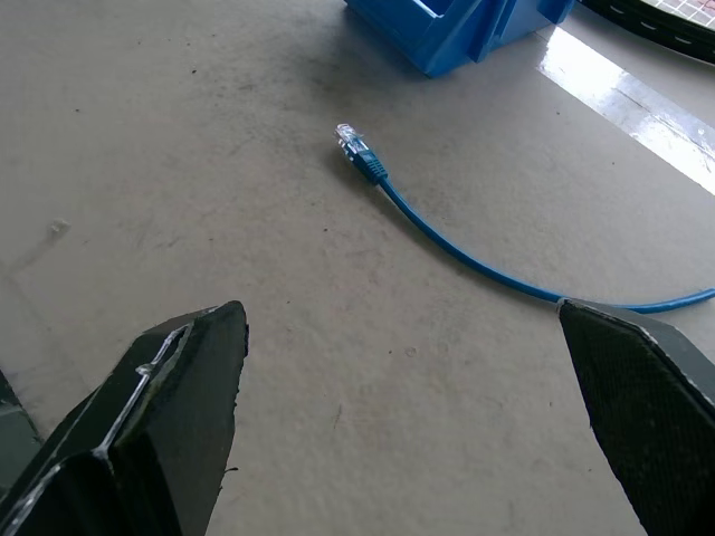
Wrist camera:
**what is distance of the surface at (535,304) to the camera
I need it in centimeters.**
21.7 centimeters

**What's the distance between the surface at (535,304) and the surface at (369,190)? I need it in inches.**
4.1 inches

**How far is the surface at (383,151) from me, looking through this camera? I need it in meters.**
0.255 meters

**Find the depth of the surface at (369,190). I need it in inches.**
9.4 inches

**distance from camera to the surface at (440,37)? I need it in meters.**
0.263 meters

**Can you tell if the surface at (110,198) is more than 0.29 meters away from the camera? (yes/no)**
no

